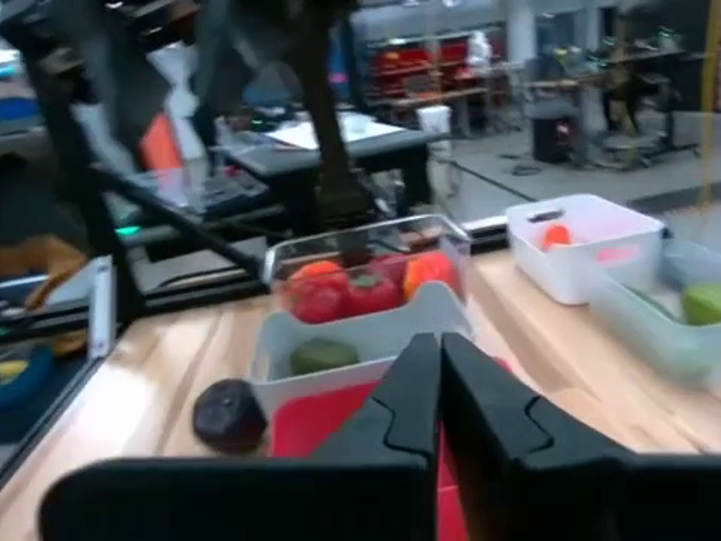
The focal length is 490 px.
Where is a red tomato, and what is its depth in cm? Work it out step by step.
Location: (374, 292)
Endpoints: (349, 295), (401, 295)
Size in pixels = 401 - 349 = 52 px
Real size: about 6.4 cm
Distance = focal length * real size / size in pixels = 490 * 6.4 / 52 = 60.3 cm
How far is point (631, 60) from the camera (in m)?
4.121
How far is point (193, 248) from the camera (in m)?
1.271
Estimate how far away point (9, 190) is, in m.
1.841
